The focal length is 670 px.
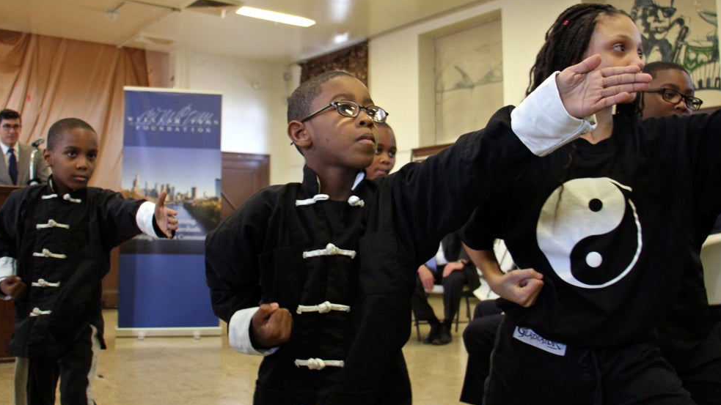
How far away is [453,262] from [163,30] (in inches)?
263

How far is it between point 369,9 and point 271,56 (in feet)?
10.7

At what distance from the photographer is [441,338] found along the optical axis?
6052 millimetres

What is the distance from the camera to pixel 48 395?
269 cm

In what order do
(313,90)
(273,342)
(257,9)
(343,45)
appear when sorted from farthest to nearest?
1. (343,45)
2. (257,9)
3. (313,90)
4. (273,342)

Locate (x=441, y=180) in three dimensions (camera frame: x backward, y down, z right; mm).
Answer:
(-1447, -48, 175)

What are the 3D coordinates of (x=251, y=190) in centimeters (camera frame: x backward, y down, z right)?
(-1222, -22, -200)

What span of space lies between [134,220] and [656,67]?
207 cm

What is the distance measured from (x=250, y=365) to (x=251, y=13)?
19.8ft

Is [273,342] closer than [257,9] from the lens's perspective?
Yes

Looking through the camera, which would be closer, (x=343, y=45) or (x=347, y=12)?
(x=347, y=12)

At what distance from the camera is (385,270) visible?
1.49 meters

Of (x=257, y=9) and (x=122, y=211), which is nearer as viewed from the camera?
(x=122, y=211)

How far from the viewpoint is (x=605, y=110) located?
65.1 inches

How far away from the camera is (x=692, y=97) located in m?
2.30

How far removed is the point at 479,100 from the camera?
9.48 metres

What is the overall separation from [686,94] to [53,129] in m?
2.53

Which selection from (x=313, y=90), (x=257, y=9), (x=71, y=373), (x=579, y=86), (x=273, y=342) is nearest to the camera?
(x=579, y=86)

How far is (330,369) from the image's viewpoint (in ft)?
4.99

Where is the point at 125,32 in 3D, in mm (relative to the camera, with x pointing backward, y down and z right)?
(-10499, -2686, -3716)

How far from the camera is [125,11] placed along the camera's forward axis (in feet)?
31.2

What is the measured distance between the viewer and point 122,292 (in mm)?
6506

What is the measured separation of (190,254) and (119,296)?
782 mm
